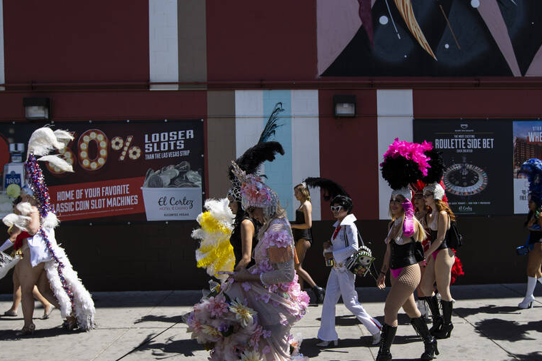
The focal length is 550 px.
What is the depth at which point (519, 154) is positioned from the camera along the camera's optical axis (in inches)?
377

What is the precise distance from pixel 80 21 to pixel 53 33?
1.62 feet

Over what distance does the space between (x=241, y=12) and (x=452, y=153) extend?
4458 mm

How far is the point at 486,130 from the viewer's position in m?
9.62

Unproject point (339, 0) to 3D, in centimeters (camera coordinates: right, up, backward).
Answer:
(123, 318, -982)

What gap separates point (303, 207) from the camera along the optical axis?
7796 millimetres

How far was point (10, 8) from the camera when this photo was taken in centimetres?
994

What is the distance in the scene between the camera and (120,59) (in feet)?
32.4

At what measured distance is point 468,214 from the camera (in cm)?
952

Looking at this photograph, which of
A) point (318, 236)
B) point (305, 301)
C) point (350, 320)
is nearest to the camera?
point (305, 301)

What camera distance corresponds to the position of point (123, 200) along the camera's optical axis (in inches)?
383

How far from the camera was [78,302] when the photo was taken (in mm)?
7152

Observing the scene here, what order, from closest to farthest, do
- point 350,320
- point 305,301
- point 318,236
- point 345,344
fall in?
point 305,301 < point 345,344 < point 350,320 < point 318,236

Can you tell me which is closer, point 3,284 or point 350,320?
point 350,320

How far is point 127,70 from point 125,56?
0.26 metres

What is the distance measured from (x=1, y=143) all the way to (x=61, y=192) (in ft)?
4.30

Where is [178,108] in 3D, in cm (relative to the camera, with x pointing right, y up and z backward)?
(-159, 125, -978)

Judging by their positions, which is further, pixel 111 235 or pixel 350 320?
pixel 111 235

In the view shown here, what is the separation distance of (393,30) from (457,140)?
2.27 meters

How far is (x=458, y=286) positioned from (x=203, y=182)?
4823mm

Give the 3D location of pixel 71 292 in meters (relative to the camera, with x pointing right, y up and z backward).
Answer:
(-2.53, -1.43, -7.20)

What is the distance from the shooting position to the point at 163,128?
9.77 meters
